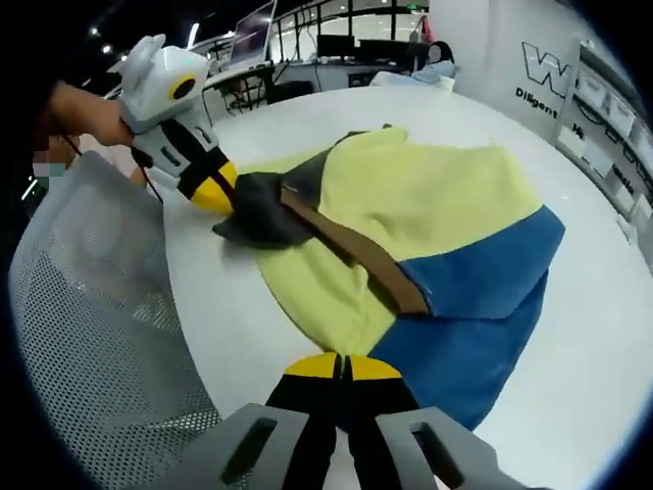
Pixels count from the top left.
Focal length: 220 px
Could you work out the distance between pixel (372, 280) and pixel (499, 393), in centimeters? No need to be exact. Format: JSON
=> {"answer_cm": 12}
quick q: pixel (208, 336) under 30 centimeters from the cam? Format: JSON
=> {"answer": true}
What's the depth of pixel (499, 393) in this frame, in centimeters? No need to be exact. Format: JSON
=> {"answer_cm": 9}
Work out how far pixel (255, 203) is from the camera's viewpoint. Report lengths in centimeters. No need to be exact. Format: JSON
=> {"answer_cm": 17}
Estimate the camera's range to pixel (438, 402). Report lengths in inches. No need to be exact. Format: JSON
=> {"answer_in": 4}
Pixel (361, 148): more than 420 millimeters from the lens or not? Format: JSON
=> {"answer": false}
